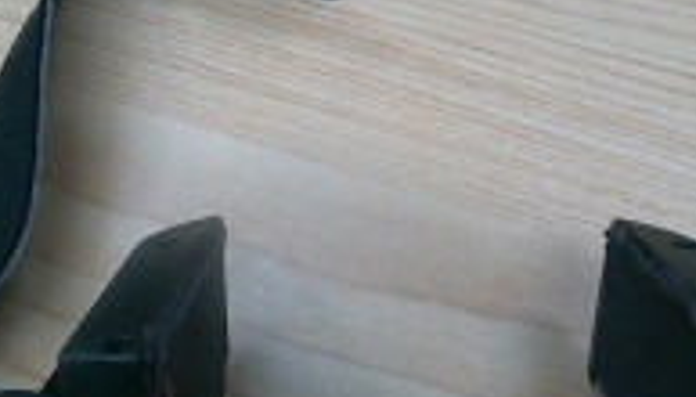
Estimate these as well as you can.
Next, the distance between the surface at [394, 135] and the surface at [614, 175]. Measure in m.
~0.04 meters
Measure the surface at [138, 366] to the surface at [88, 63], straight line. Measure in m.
~0.09 meters
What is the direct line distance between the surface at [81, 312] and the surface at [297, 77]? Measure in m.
~0.05 meters
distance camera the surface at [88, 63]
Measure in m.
~0.14 meters
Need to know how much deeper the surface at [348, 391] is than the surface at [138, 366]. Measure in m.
~0.04 meters
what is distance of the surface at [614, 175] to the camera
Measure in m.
~0.13 meters
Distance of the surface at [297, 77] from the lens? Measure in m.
~0.14 meters
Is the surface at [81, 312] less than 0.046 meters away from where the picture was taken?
no
